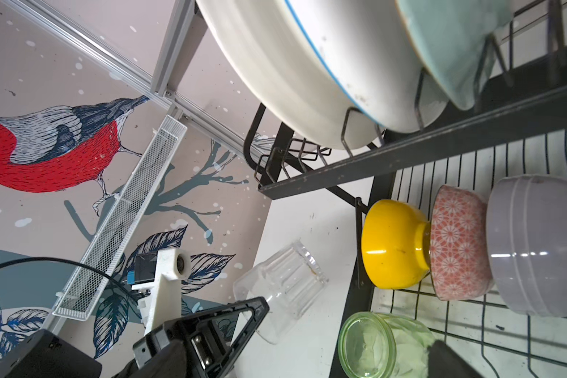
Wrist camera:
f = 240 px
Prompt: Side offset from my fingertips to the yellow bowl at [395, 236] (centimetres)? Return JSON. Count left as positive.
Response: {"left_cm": -10.2}

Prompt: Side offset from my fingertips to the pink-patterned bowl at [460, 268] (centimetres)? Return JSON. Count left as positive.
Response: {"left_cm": -13.8}

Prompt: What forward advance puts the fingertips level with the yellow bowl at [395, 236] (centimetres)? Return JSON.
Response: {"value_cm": 16.9}

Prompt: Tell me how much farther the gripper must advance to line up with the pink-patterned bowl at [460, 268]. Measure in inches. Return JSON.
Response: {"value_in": 4.2}

